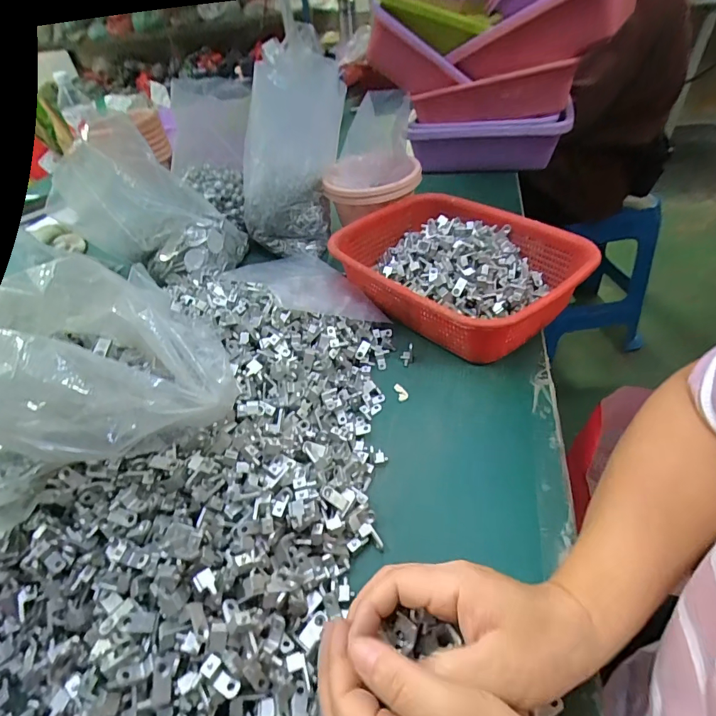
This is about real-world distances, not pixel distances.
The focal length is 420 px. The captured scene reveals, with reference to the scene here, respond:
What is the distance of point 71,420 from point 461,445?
30.7 cm

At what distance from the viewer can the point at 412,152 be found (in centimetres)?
79.3

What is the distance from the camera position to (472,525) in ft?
1.095

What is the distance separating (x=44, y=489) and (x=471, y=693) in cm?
31.2

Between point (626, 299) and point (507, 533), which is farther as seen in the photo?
point (626, 299)

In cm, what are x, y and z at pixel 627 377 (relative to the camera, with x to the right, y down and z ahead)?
(84.1, 6.0, 130.9)

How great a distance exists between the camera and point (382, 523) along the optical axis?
1.109 ft

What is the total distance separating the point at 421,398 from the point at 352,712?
0.267 metres

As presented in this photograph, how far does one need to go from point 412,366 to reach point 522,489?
6.72 inches

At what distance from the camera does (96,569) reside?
29.2 centimetres

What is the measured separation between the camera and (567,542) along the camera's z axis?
30.6cm

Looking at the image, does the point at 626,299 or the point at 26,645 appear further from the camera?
the point at 626,299

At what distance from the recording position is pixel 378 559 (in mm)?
318

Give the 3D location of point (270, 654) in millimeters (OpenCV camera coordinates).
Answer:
(-53, 180, 254)

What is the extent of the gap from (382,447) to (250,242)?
46.5 centimetres

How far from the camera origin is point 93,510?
12.01 inches

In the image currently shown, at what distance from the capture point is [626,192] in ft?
3.284

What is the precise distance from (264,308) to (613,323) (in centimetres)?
120.6

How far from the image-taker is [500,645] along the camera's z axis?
8.25 inches

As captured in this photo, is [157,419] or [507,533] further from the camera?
[507,533]

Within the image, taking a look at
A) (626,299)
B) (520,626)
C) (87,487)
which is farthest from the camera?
(626,299)

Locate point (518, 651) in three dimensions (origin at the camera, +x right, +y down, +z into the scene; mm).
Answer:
(80, 146, 208)

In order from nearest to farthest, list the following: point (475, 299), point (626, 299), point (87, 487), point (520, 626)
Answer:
point (520, 626), point (87, 487), point (475, 299), point (626, 299)
